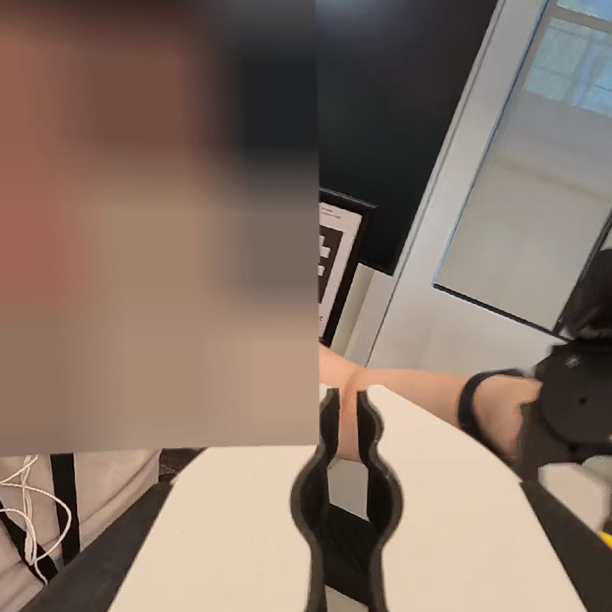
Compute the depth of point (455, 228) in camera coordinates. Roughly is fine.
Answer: 3.1 meters.
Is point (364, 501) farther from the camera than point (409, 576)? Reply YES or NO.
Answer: YES.
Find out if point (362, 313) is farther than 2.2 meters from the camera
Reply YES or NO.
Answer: YES.
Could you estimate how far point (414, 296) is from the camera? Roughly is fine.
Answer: 3.2 meters.
